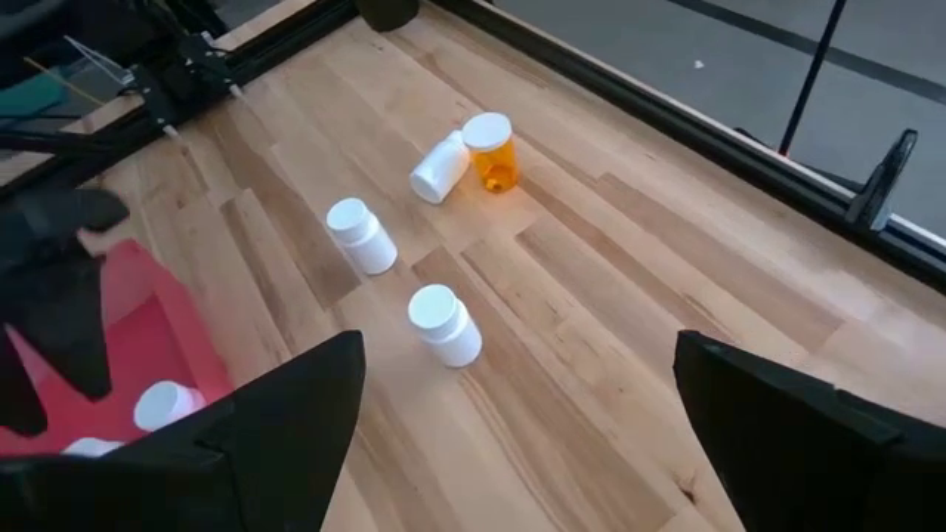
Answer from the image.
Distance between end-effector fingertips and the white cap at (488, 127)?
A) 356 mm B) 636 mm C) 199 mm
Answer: A) 356 mm
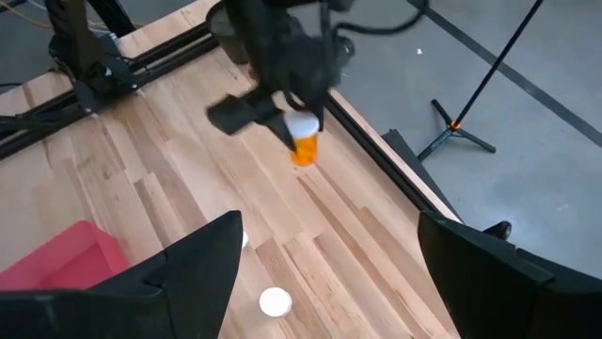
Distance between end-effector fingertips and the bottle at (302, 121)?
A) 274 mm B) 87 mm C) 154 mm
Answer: A) 274 mm
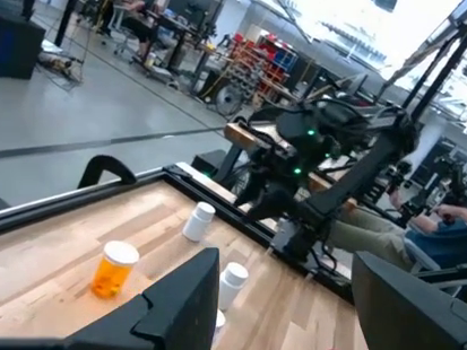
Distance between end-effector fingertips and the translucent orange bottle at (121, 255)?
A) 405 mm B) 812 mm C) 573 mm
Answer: A) 405 mm
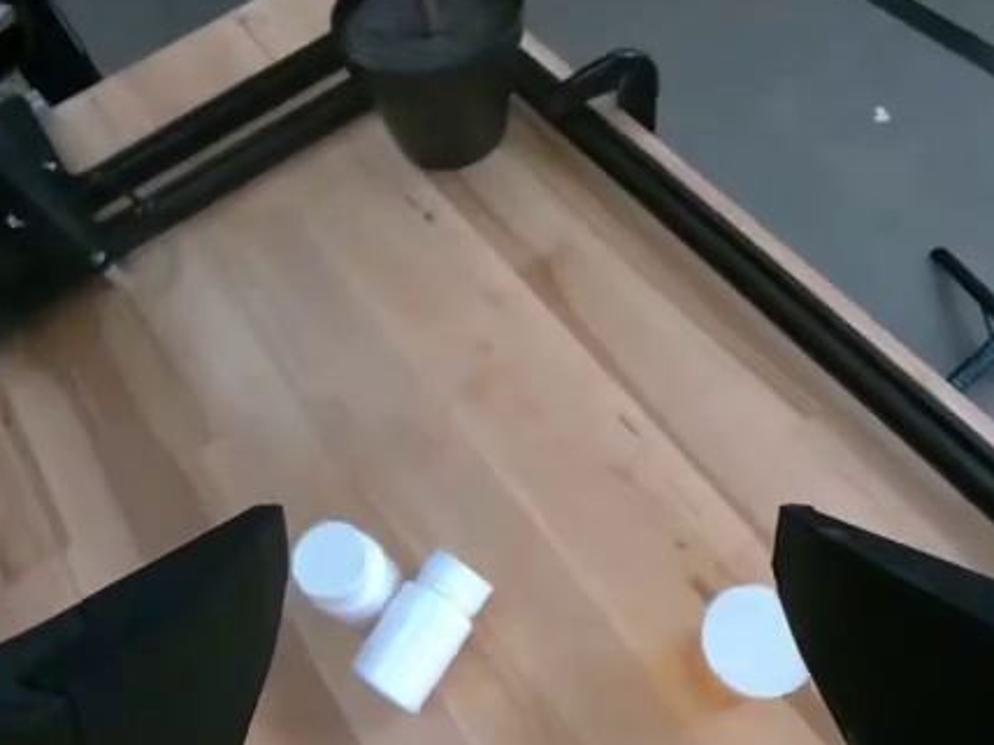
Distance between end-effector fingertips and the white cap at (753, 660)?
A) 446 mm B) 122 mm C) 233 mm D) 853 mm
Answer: C) 233 mm
